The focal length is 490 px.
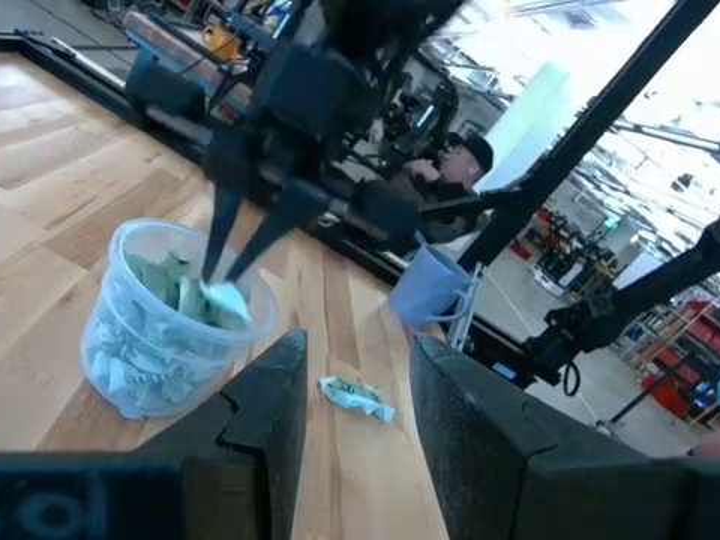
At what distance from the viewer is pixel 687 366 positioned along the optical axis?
3920mm

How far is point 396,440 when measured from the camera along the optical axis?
0.434 meters

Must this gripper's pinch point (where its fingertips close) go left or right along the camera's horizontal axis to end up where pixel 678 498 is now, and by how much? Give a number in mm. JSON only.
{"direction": "right", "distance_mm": 26}

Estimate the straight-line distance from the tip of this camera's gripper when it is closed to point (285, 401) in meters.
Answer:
0.035

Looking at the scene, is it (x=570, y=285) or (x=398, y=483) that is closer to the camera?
(x=398, y=483)

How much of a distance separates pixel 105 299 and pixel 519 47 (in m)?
4.809

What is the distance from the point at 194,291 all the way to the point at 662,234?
4.979 m

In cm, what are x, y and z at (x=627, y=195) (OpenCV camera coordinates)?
(235.8, -65.6, 447.9)

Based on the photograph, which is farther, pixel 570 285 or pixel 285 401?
pixel 570 285

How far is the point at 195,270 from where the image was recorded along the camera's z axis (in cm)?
29.5

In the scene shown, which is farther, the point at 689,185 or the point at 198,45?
the point at 689,185

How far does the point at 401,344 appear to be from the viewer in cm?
62.3

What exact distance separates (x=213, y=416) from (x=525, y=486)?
0.044 m

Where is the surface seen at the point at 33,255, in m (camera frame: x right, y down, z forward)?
(-0.237, -0.010, 0.333)

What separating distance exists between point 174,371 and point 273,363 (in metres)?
0.192

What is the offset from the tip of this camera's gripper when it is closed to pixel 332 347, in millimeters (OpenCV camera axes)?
(-31, 60, 391)

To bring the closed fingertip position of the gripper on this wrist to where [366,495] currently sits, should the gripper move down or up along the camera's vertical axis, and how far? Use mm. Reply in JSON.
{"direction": "down", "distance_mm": 143}

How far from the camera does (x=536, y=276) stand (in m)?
4.648

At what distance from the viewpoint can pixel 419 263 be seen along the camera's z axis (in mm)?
712

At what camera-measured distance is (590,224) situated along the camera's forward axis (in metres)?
4.510

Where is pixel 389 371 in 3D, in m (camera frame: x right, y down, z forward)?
(0.031, 0.112, 0.540)

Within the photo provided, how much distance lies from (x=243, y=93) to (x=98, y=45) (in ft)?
8.236

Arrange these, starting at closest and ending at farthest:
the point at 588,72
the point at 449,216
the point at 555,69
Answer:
the point at 449,216 → the point at 555,69 → the point at 588,72

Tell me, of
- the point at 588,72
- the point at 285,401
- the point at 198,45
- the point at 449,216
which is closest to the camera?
the point at 285,401

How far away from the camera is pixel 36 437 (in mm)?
231

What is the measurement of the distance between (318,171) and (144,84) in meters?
0.109

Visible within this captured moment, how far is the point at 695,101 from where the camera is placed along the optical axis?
4221 mm
